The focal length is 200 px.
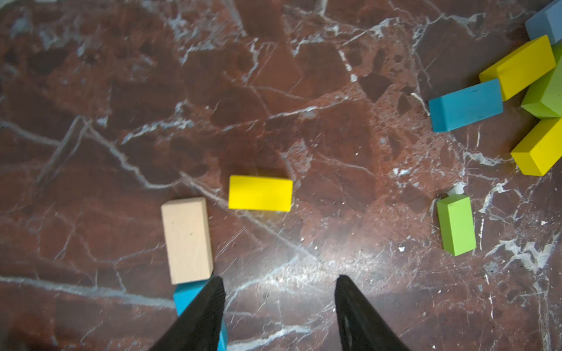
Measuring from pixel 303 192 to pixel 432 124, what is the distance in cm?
13.7

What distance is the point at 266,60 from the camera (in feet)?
0.532

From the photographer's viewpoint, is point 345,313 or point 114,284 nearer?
point 345,313

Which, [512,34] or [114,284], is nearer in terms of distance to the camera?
[114,284]

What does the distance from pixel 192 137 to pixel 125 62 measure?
0.229 feet

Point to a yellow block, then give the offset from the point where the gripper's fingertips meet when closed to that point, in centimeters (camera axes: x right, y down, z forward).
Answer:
[260, 193], offset (-1.6, -3.6, 6.1)

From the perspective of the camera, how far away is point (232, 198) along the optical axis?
0.155 m

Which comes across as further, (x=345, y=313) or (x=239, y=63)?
(x=239, y=63)

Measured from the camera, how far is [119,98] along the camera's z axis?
0.491 feet

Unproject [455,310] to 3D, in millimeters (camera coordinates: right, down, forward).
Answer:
(188, 137, 210)

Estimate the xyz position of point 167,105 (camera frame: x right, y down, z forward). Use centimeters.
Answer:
(-8.9, -5.1, 15.5)

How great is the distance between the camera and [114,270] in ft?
0.524

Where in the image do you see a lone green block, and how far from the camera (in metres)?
(456, 224), 0.186 metres

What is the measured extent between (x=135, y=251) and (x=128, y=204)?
36 mm

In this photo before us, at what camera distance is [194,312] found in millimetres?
71

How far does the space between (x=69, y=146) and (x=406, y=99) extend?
0.281 m

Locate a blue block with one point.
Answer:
[185,299]

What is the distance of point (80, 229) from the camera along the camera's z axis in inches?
6.06

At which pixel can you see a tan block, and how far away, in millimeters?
(186, 240), 151 millimeters

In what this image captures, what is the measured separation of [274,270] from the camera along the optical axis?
179mm

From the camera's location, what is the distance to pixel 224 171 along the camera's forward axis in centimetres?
16.5
